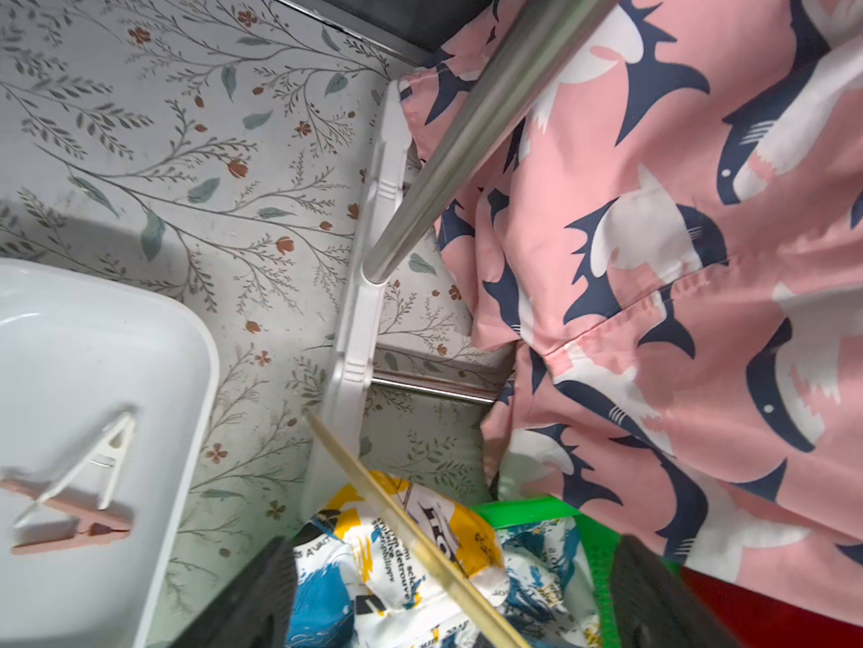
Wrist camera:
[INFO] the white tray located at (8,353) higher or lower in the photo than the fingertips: Higher
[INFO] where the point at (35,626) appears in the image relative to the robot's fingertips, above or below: Below
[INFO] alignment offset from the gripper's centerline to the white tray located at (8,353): Left by 0.297 m / down by 0.057 m
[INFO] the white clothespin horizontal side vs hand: Left
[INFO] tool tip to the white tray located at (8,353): 0.351 m
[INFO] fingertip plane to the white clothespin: 0.160 m
